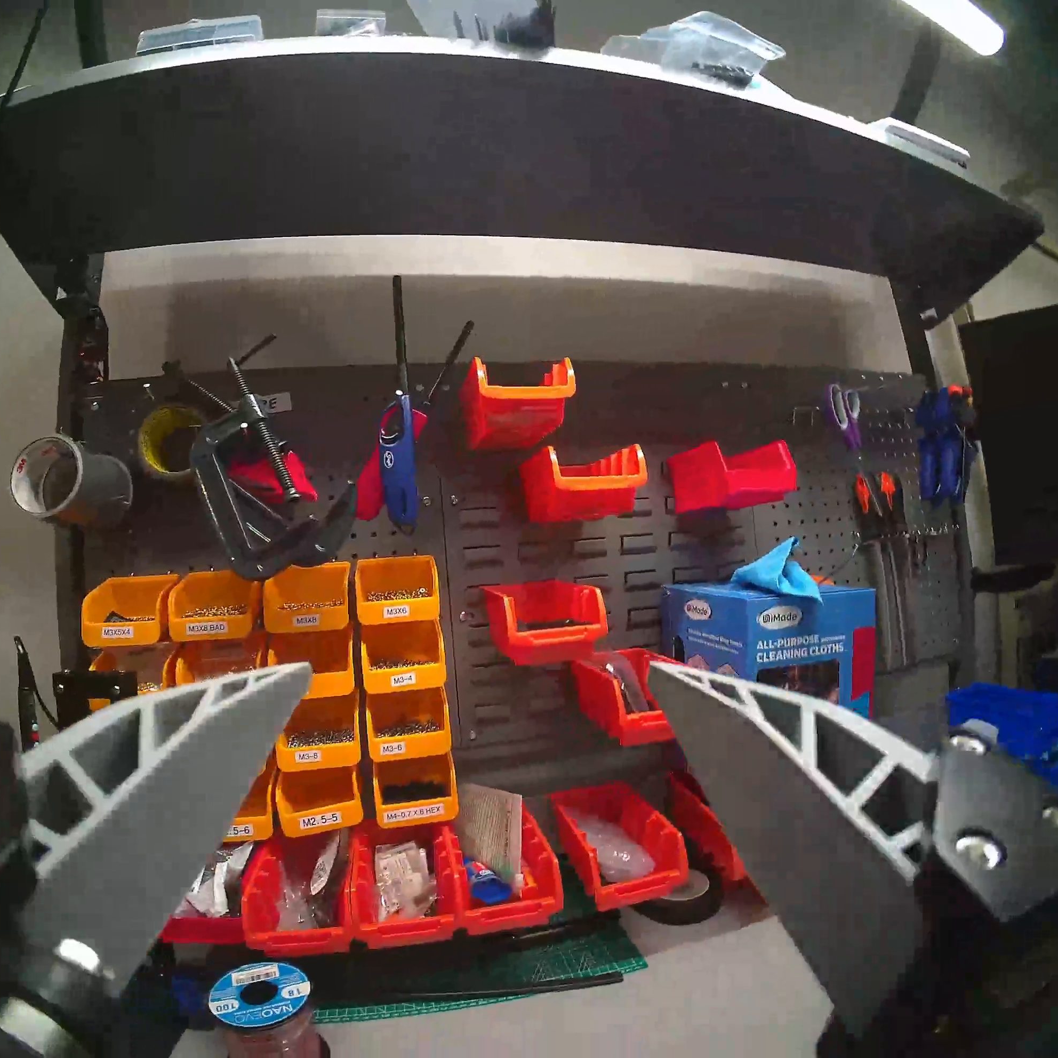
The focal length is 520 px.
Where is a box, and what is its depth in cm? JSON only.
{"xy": [812, 648], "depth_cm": 52.0}
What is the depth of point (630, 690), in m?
0.563
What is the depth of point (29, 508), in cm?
45.1
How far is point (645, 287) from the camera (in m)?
0.882
